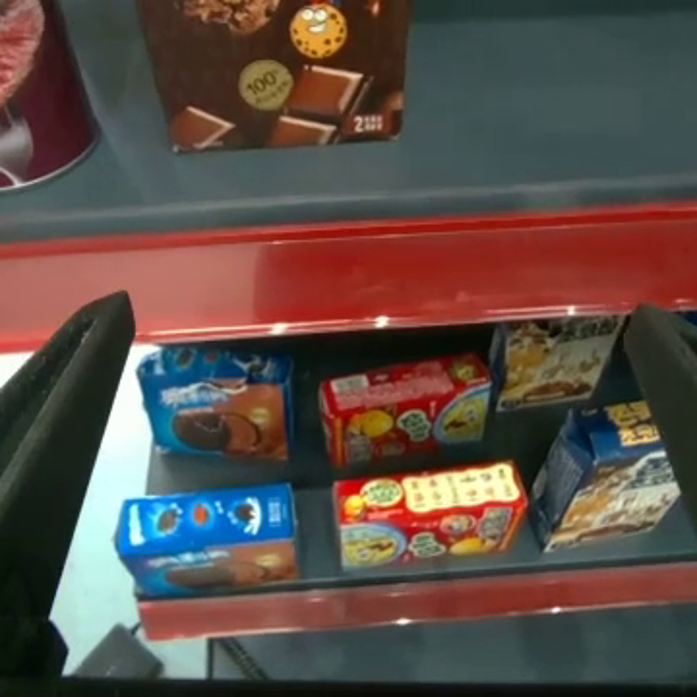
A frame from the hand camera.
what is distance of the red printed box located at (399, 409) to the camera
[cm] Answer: 56.7 cm.
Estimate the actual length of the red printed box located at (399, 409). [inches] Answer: 6.0 in.
